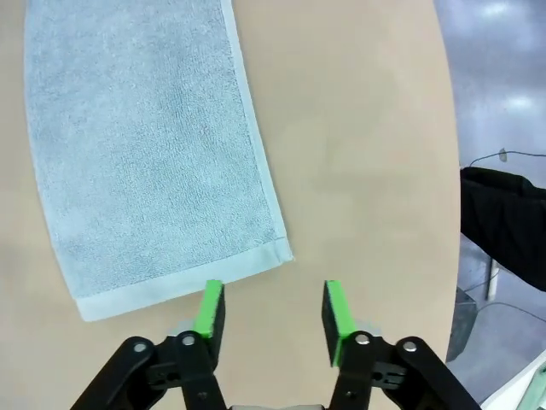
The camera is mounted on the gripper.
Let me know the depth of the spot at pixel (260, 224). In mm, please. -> It's about 227 mm away.
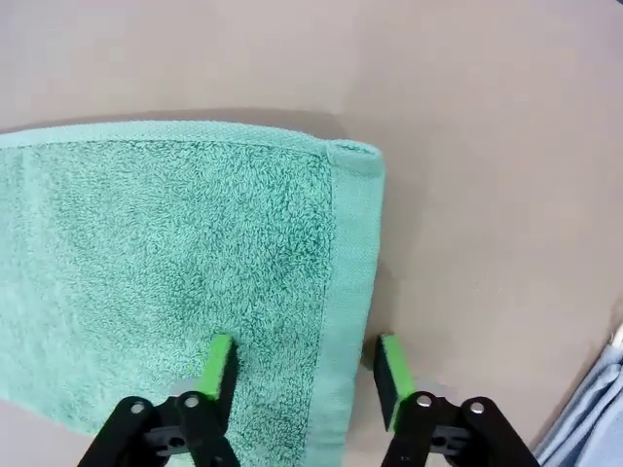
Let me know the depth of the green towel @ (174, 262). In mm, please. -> It's about 135 mm away.
